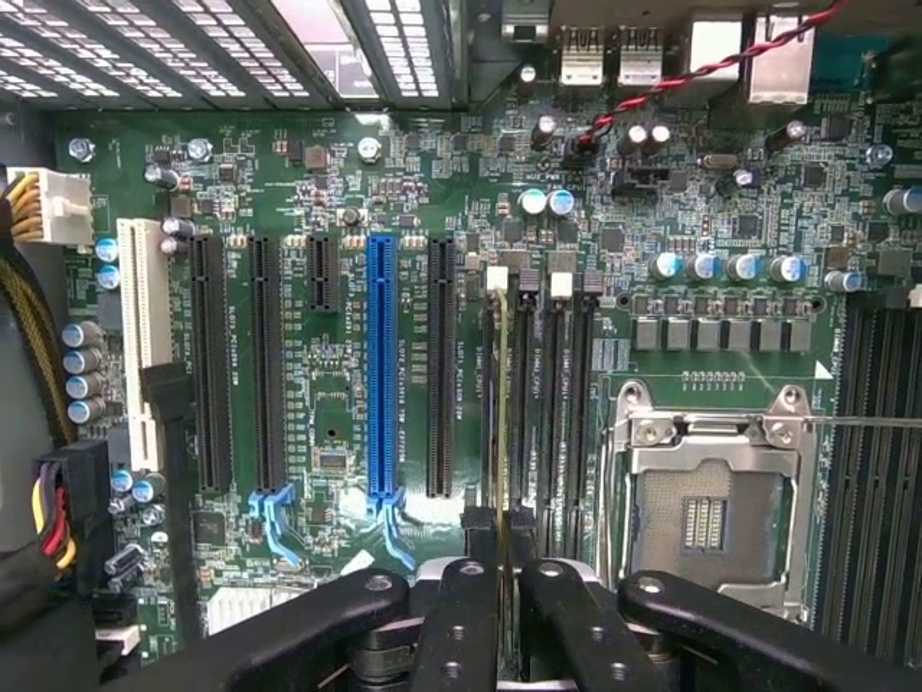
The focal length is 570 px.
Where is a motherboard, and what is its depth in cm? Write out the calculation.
Position in the image: (427, 316)
Edges: (85, 387), (841, 345)
Apparent size = sqrt((841 - 85)**2 + (387 - 345)**2) = 757 px
Actual size ~ 27.0 cm
Depth = focal length * actual size / apparent size = 570 * 27.0 / 757 = 20.3 cm
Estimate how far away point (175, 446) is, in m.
0.197
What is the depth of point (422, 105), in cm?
19.0
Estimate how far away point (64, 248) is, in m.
0.201
